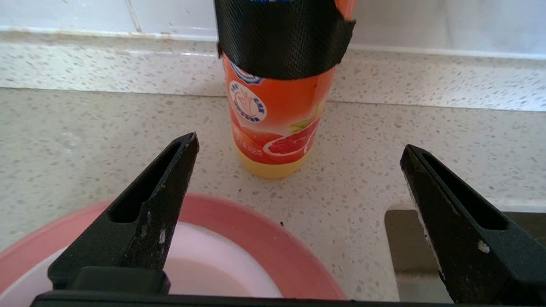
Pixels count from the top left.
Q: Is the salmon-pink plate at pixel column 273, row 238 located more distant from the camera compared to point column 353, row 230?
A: Nope.
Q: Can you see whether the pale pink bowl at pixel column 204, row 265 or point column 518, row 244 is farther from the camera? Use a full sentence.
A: Comparing how far the pale pink bowl at pixel column 204, row 265 and point column 518, row 244 are from the camera, the farther is the pale pink bowl at pixel column 204, row 265.
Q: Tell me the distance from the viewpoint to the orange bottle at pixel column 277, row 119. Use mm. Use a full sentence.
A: Relative to the camera, the orange bottle at pixel column 277, row 119 sits at a depth of 133 mm.
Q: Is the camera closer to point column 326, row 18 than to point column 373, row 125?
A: Yep.
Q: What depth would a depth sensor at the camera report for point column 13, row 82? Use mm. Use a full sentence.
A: The distance from the camera to point column 13, row 82 is 220 mm.
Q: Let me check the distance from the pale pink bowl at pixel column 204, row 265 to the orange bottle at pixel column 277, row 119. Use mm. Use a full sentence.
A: The Euclidean distance from the pale pink bowl at pixel column 204, row 265 to the orange bottle at pixel column 277, row 119 measures 80 mm.
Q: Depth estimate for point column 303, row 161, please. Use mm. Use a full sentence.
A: Point column 303, row 161 appears at a camera distance of 187 mm.
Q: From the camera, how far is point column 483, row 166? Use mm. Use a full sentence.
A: The z-distance from the camera to point column 483, row 166 is 215 mm.
